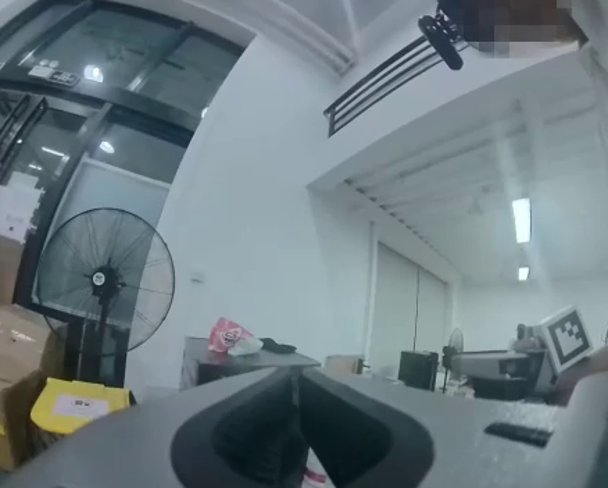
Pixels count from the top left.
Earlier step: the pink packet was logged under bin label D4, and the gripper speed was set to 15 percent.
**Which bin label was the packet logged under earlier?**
Bin label D4

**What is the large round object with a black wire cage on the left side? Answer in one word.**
Fan

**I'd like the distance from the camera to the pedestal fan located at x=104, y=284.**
Somewhere near 0.82 meters.

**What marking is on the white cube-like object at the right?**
It has a black-and-white square marker pattern, like a fiducial tag.

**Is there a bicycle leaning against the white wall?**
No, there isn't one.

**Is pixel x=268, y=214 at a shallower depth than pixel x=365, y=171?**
yes

